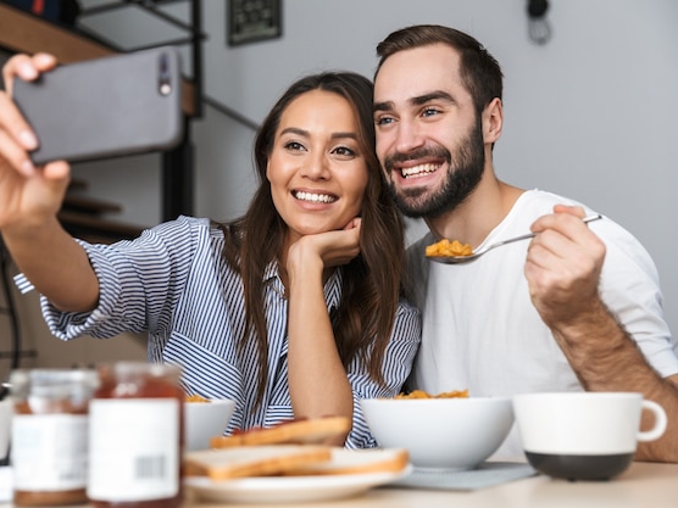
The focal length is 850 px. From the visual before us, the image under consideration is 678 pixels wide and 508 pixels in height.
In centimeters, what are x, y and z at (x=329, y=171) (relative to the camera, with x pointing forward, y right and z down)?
(167, -2, -16)

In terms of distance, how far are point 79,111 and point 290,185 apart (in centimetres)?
100

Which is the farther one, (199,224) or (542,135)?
(542,135)

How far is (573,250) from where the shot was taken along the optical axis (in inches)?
45.1

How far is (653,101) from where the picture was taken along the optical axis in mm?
3592

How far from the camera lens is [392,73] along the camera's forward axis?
1770 millimetres

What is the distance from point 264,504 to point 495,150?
3.39 metres

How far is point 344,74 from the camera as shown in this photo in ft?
5.93

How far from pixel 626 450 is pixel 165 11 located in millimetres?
4594

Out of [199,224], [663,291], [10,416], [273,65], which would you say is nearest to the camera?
[10,416]

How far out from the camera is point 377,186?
1.76 m

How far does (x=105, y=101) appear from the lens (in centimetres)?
68

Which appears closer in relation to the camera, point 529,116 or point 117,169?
point 529,116

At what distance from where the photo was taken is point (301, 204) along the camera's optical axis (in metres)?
1.68

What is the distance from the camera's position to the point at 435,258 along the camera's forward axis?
1.63 m

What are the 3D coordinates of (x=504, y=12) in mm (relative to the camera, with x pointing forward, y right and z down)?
(3977, 774, -1132)

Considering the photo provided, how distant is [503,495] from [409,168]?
1029 mm

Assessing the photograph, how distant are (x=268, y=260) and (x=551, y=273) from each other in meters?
0.68

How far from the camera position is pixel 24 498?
664 millimetres

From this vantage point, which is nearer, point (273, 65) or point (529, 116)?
point (529, 116)

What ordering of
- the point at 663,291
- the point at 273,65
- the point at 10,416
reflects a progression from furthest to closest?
the point at 273,65 > the point at 663,291 > the point at 10,416

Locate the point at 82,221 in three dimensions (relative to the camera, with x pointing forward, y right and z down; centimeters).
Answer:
(428, -130, -17)

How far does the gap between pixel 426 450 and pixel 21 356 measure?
3929mm
